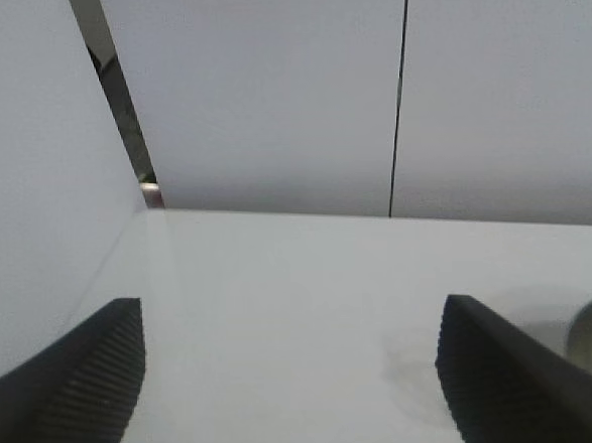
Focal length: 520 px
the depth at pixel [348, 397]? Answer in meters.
0.554 metres

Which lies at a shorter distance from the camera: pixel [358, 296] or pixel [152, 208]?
pixel [358, 296]

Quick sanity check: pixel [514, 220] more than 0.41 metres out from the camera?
yes

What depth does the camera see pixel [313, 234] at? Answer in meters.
0.738 metres

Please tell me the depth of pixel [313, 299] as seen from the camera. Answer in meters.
0.654 metres

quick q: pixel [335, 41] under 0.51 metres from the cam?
no

